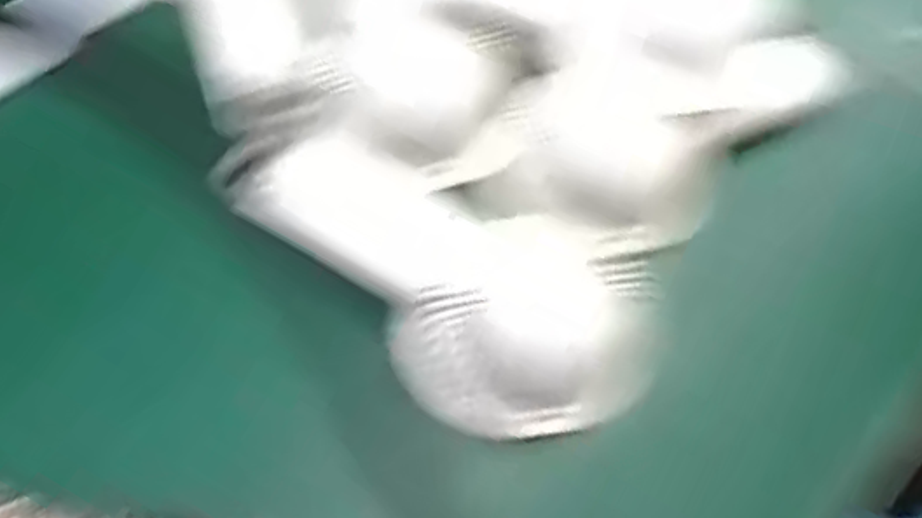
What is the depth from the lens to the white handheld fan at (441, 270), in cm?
44.1
